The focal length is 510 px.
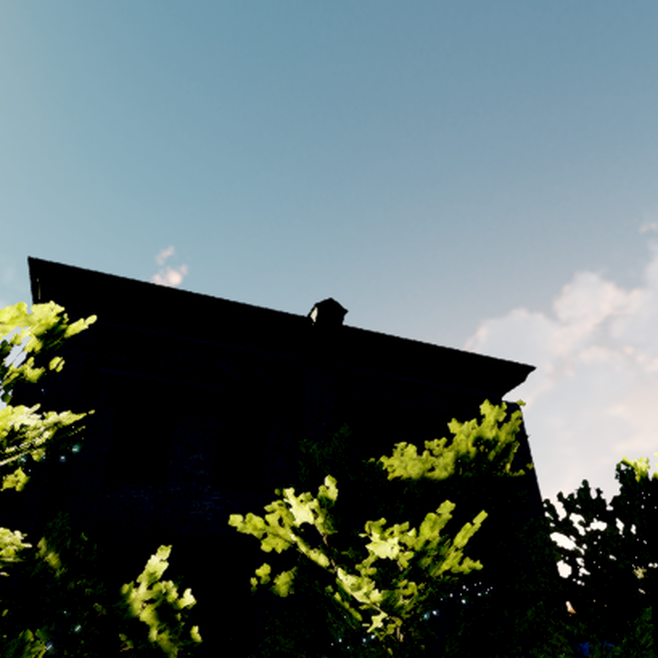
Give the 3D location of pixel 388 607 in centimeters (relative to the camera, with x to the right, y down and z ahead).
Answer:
(56, 250, 465)

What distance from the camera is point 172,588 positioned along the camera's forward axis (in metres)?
5.03

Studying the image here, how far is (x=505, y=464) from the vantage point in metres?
7.13

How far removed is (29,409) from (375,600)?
19.9 feet

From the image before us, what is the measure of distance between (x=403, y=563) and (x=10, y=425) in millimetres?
5720

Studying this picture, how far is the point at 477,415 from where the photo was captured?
1274 cm

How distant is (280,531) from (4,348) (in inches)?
141

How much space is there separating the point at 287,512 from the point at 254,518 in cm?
39

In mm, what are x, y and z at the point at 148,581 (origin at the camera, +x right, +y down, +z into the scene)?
(-1699, 2424, 5115)

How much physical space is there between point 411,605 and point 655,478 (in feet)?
20.2

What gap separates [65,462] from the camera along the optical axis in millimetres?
8955

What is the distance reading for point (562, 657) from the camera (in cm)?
508

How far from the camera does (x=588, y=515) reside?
898cm

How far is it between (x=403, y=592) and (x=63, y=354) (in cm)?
753

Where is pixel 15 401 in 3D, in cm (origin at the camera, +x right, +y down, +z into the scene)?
(-517, 120, 894)

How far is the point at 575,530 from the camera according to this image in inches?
364

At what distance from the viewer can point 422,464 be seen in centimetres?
643

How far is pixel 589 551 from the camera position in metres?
8.88
